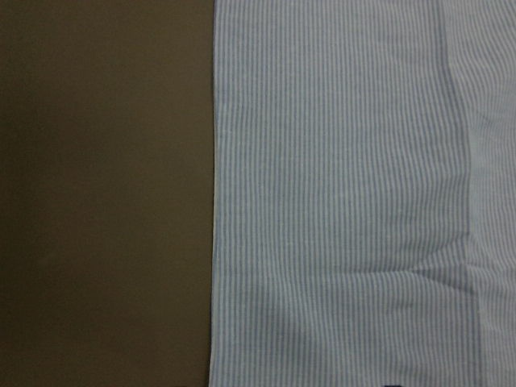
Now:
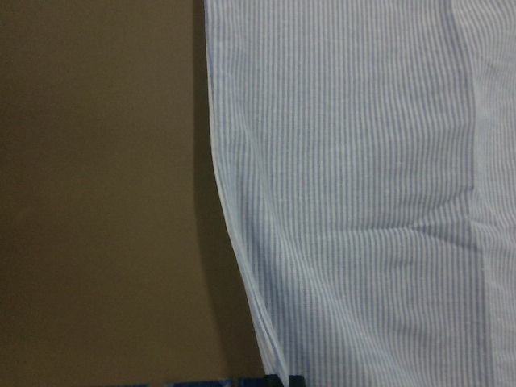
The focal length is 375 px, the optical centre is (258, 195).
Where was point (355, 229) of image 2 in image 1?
[358, 272]
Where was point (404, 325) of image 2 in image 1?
[405, 366]
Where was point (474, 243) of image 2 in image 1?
[470, 287]
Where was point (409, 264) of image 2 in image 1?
[409, 306]
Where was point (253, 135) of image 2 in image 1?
[262, 182]
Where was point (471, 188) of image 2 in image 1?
[467, 233]
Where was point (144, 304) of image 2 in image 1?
[157, 345]
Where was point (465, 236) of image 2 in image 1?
[462, 280]
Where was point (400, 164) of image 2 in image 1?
[400, 210]
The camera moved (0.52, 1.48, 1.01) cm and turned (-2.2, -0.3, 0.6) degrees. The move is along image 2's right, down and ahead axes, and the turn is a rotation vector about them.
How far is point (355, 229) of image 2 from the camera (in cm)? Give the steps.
Match in image 1: (358, 272)
Lens distortion: small
Corrected for the turn = (358, 272) rotated by (2.2, 0.3, -0.6) degrees = (360, 256)
Shift in y = 256 − 229 = 27 px
Pixels from centre = 256 − 195 = 61 px
Depth = (focal length × move down − pixels from centre × move ahead) ÷ shift = (375 × 1.48 − 61 × 1.01) ÷ 27 = (555 − 61.61) ÷ 27 = 493.39 ÷ 27 = 18.3 cm
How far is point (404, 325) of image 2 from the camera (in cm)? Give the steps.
Match in image 1: (405, 366)
Lens distortion: small
Corrected for the turn = (405, 366) rotated by (2.2, 0.3, -0.6) degrees = (407, 348)
Shift in y = 348 − 325 = 23 px
Pixels from centre = 348 − 195 = 153 px
Depth = (focal length × move down − pixels from centre × move ahead) ÷ shift = (375 × 1.48 − 153 × 1.01) ÷ 23 = (555 − 154.53) ÷ 23 = 400.47 ÷ 23 = 17.4 cm
